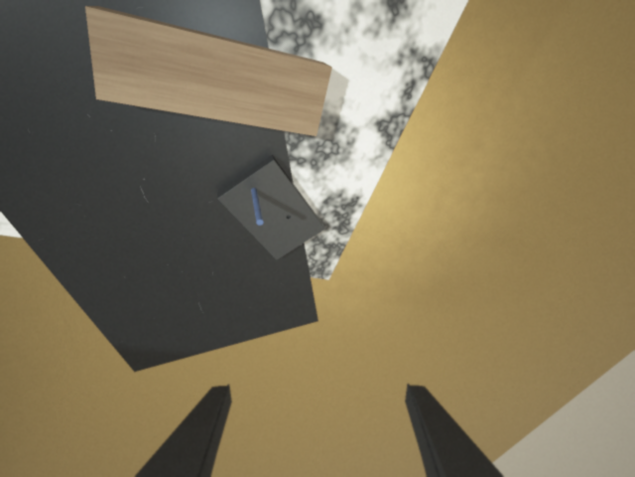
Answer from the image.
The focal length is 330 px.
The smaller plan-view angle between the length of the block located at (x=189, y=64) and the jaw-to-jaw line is 14 deg.
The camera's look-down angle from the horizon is 52 deg.
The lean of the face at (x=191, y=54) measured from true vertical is 90 deg.
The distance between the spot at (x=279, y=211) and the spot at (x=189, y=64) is 6 in.
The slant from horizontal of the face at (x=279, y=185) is 0 deg.
